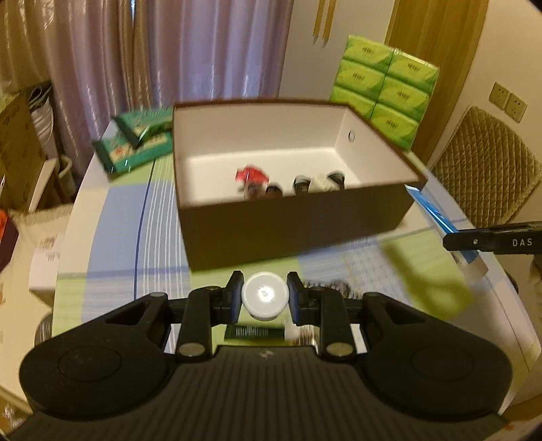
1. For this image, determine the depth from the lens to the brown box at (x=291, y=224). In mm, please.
288 mm
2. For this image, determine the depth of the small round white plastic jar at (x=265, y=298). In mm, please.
135 mm
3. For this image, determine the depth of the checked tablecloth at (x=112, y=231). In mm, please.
326 mm
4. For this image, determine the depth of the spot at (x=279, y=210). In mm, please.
261 mm
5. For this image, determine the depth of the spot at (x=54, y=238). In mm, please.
386 mm
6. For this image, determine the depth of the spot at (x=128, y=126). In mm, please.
439 mm
